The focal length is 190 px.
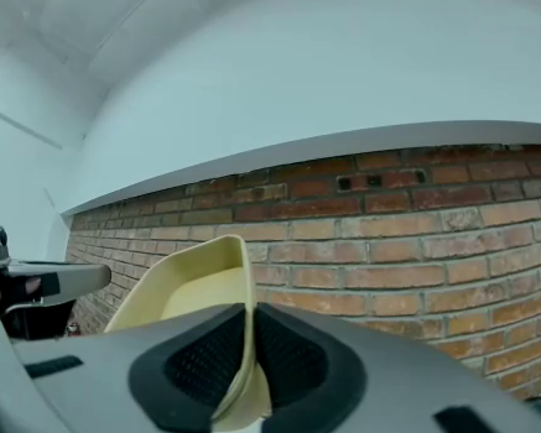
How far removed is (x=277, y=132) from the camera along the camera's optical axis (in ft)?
1.32

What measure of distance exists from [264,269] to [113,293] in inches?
31.97

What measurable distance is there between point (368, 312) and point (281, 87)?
0.59 metres

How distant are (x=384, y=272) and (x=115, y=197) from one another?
43.33 inches

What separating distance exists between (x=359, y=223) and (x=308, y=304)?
0.22m

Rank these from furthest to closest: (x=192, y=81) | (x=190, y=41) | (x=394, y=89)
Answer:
(x=190, y=41)
(x=192, y=81)
(x=394, y=89)

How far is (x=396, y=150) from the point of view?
0.42m

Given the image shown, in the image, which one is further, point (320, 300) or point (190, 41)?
point (190, 41)

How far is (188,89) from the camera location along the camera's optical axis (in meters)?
0.65

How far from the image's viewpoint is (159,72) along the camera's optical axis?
924mm

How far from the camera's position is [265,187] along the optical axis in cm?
53.9

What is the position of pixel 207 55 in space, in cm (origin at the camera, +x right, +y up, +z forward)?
(-28.9, 78.9, 70.1)

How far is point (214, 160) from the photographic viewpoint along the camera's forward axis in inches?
18.16

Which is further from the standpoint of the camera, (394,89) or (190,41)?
(190,41)

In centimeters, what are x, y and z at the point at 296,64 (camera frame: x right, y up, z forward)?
(8.5, 43.7, 45.3)

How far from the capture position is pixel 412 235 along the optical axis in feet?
1.21

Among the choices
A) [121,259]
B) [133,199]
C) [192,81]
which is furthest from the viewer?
[133,199]

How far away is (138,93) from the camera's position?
0.96 metres

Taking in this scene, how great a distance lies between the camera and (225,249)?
0.600 feet

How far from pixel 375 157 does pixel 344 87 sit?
0.19m

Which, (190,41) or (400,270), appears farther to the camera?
(190,41)

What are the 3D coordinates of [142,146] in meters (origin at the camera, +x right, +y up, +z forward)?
(-0.533, 0.297, 0.654)

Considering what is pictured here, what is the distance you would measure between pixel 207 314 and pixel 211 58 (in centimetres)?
99.7
